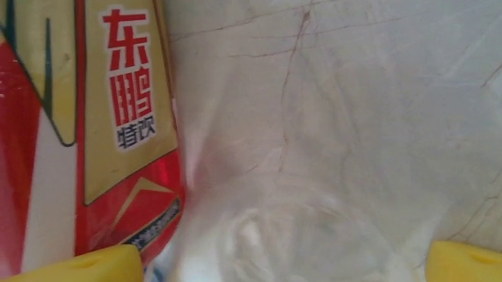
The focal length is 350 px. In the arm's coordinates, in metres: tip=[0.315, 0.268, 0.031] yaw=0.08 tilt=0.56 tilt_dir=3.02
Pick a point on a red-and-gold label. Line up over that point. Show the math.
Red-and-gold label: pixel (105, 94)
Where the gripper would land: (314, 223)
Error right in the picture ≈ -0.041 m
Error up in the picture ≈ 0.044 m
Picture right, in the arm's axes = (cos(yaw), sin(yaw)) = (cos(0.08), sin(0.08)) = (0.997, 0.080)
Picture up, in the arm's axes = (-sin(yaw), cos(yaw)) = (-0.080, 0.997)
Move = error right * picture right + error up * picture up = -0.041 * (0.997, 0.080) + 0.044 * (-0.080, 0.997) = (-0.044, 0.041) m
Target = tip + move = (0.315, 0.268) + (-0.044, 0.041) = (0.271, 0.309) m
Length of the move = sqrt((-0.044)^2 + 0.041^2) = 0.060 m
Lined up to begin with (within 0.02 m)? 0.060 >= 0.02, so no
